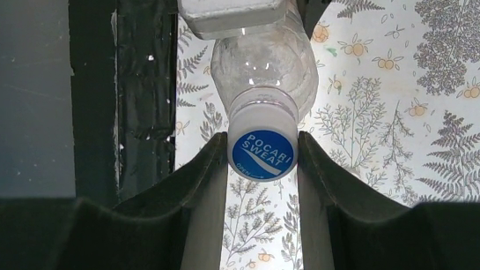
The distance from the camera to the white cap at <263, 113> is 13.9 centimetres.
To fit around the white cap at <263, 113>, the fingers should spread 2.7 centimetres.
